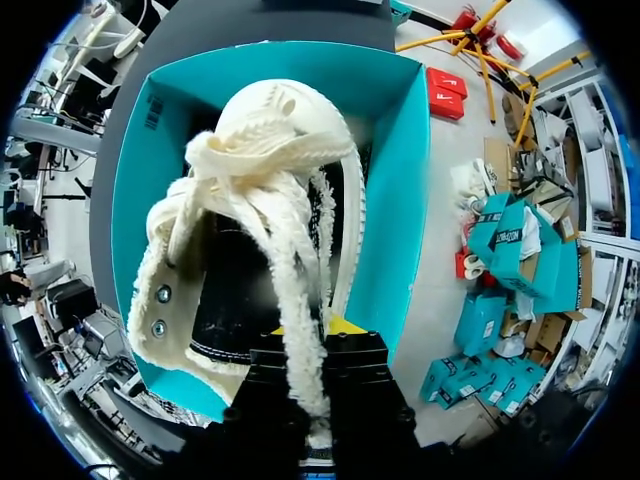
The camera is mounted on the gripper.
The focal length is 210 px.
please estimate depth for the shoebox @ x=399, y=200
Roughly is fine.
Approx. 17 cm

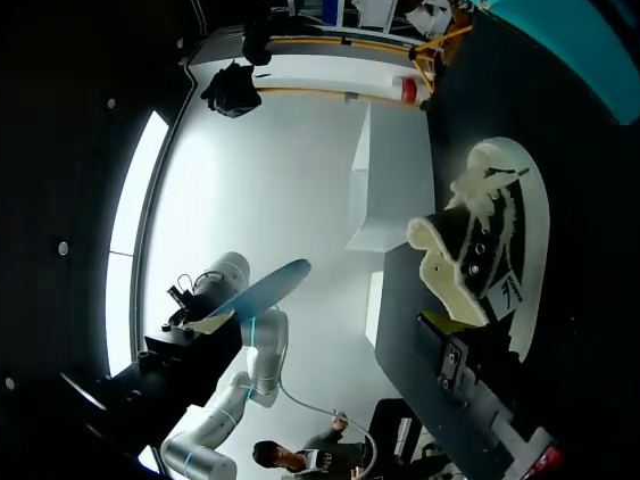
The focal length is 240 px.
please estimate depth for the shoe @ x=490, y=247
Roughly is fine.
Approx. 16 cm

